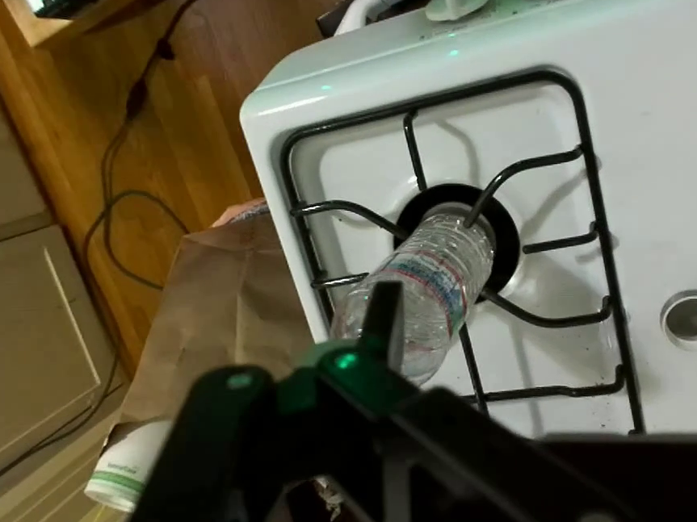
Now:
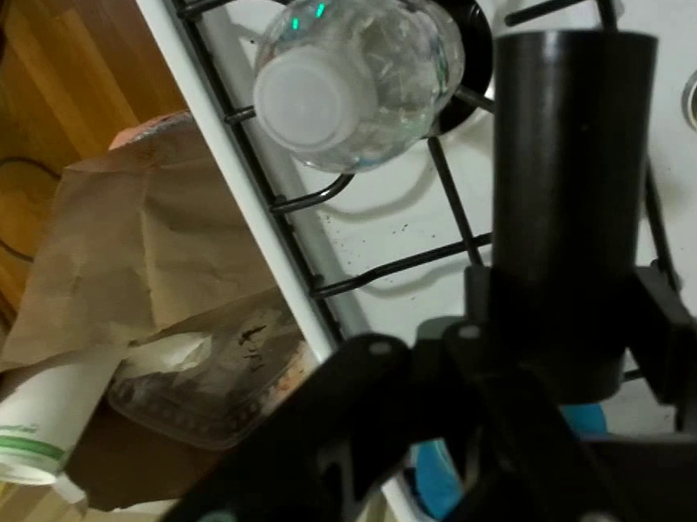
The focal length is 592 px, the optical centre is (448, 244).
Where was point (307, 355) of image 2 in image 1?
hidden
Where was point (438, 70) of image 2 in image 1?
[452, 321]
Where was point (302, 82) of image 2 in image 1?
hidden
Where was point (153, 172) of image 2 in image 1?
[251, 257]
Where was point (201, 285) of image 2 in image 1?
[275, 371]
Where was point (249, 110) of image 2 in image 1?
[330, 273]
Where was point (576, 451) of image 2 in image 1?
on the gripper
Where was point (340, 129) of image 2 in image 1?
hidden
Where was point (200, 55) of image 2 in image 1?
[301, 228]
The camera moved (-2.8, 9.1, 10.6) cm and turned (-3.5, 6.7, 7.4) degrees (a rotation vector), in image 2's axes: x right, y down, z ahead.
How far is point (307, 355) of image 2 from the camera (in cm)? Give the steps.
In image 1: hidden, so can't triangulate
Depth ≈ 65.1 cm
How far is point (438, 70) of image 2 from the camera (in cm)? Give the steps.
In image 1: (452, 321)
Lens distortion: small
With the camera's turn undone = (452, 321) rotated by (3.5, -6.7, -7.4) degrees = (390, 288)
Shift in y = 288 - 70 = 218 px
Pixels from centre = 288 - 244 = 44 px
Depth = (focal length × move down - pixels from centre × move ahead) / shift = (592 × 9.1 - 44 × 10.6) / 218 = (5387.2 - 466.4) / 218 = 4920.8 / 218 = 22.6 cm
